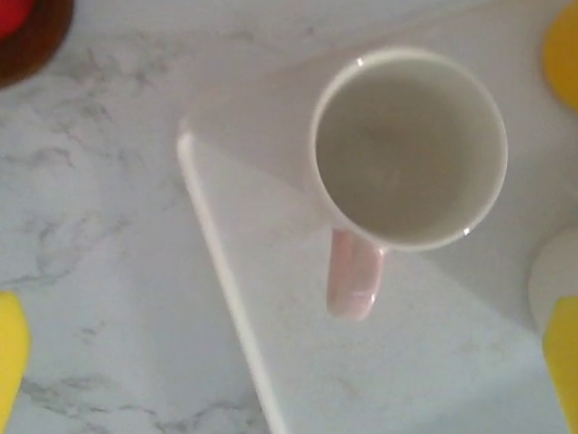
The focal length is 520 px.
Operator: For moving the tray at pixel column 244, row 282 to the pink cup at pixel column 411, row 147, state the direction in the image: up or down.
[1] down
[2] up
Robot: 2
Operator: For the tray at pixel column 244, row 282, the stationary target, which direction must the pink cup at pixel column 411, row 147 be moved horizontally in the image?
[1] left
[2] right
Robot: 1
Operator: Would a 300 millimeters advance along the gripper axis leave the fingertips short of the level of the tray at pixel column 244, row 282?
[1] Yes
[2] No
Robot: 2
